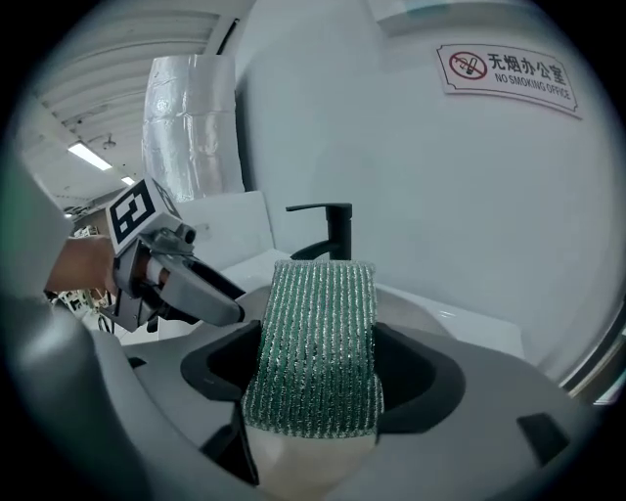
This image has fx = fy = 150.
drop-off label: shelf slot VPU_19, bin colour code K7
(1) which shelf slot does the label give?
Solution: shelf slot VPU_19
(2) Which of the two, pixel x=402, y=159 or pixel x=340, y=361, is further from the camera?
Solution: Pixel x=402, y=159.
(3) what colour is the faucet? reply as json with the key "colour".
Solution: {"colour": "black"}
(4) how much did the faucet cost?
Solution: i can't tell what the faucet cost from a photo.
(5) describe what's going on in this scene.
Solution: a gripper is holding a striped green scrubber in front of a sink with a faucet. another gripper with a black and white square marker is off to the left, with someone's arm behind it. a no smoking sign hangs on the pale wall at the upper right.
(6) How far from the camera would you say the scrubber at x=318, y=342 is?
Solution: 7.7 cm.
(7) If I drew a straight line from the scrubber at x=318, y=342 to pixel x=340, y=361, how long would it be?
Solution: 1.7 cm.
